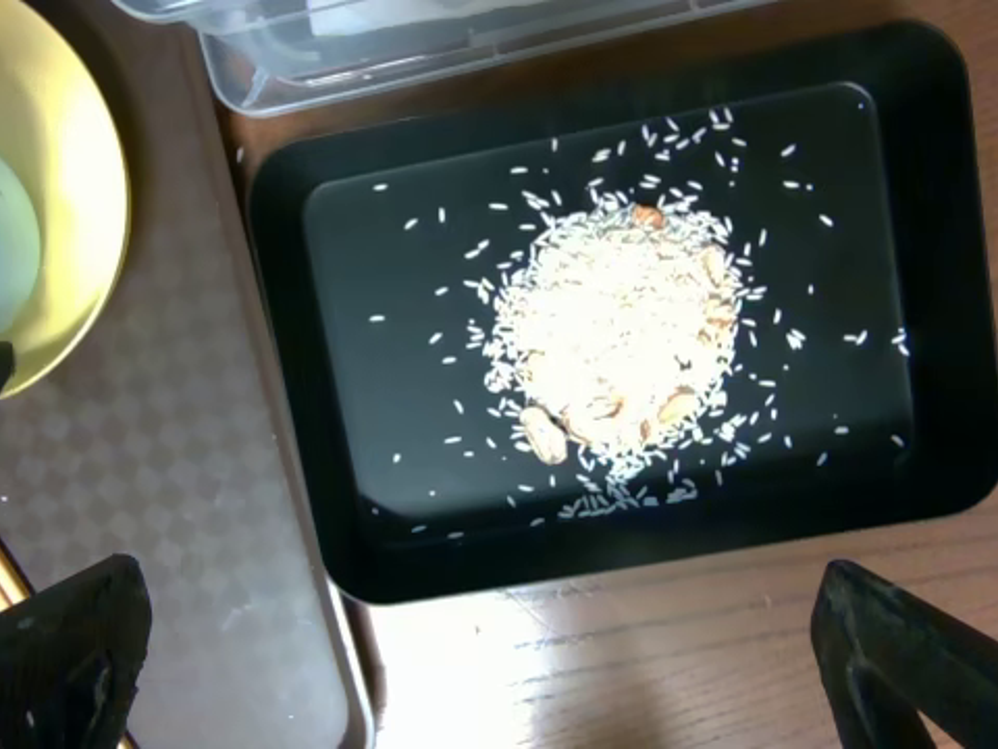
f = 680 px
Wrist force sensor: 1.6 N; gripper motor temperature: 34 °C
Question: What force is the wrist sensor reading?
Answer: The wrist force sensor reads 1.6 N.

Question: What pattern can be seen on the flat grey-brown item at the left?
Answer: A checkered diamond pattern

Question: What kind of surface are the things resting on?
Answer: A brown wood-grain tabletop

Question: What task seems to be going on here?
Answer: The gripper seems to be handling or clearing up the scattered rice and other bits of food.

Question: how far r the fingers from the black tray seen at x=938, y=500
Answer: 259 mm

